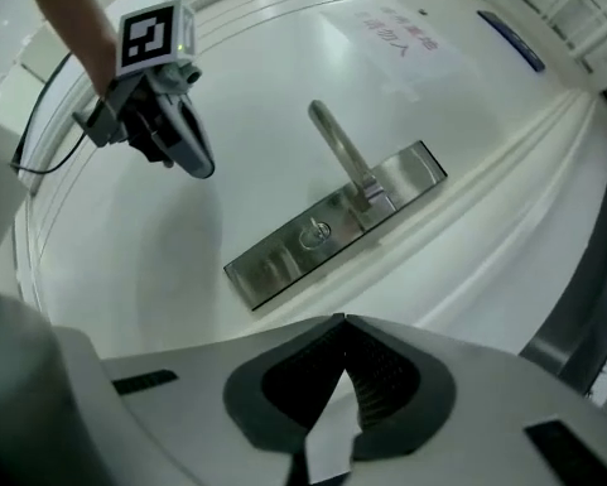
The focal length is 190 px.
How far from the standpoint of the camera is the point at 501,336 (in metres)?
0.171

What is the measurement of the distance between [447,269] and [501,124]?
0.325 m

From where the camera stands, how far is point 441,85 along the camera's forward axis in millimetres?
215

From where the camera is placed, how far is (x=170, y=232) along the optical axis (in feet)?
0.907

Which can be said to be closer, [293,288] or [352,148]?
[352,148]

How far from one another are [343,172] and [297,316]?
0.622ft

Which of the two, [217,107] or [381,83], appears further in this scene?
[217,107]

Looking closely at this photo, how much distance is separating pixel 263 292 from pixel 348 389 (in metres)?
0.154

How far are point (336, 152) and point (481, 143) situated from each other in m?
0.268

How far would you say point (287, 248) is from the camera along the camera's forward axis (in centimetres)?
23.9

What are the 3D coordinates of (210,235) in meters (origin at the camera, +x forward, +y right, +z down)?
(0.267, -0.133, -0.009)

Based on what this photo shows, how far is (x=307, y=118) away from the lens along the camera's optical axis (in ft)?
0.823

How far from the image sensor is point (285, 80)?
25.8 centimetres

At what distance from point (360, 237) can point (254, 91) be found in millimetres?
293

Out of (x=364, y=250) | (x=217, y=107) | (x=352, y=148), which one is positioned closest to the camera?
(x=352, y=148)

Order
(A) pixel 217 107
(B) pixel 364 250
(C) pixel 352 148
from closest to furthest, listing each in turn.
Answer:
1. (C) pixel 352 148
2. (B) pixel 364 250
3. (A) pixel 217 107

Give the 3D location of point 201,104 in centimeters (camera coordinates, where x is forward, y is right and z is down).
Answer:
(27.5, -19.0, -23.2)

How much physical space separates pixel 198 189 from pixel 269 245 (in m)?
0.143

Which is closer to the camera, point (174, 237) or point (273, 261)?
point (273, 261)

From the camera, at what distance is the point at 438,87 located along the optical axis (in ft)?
0.708

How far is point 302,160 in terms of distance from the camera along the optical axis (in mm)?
250

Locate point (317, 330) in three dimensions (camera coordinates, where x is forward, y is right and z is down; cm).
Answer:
(9.8, 0.6, 4.6)

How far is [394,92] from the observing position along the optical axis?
23.0 centimetres
